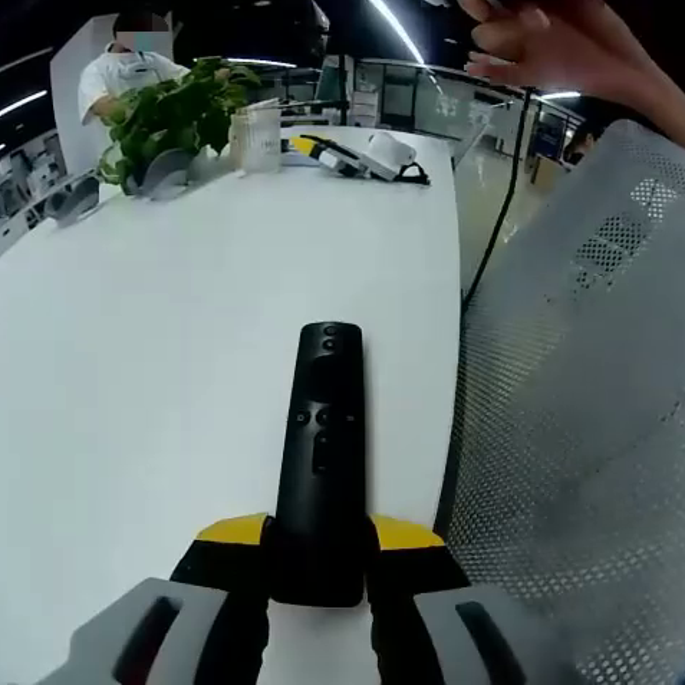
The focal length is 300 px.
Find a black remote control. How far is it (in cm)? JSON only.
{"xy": [316, 530], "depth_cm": 9.7}
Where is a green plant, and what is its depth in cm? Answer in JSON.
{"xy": [138, 131], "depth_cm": 38.4}
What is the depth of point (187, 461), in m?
0.142
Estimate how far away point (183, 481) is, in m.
0.135
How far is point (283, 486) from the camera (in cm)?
11.2
